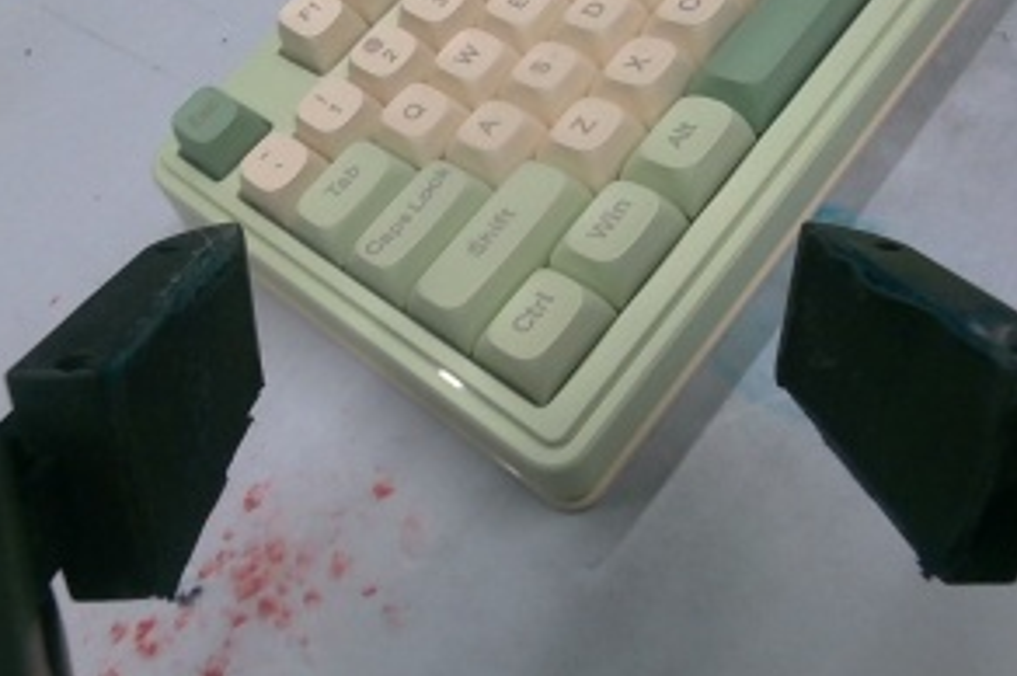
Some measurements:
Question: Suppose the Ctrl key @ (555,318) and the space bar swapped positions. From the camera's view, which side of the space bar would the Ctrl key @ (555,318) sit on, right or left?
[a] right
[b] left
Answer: [a] right

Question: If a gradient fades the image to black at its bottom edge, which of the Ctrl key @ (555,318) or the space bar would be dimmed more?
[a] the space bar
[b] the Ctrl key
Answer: [b] the Ctrl key

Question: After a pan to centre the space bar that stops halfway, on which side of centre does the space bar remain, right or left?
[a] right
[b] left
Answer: [a] right

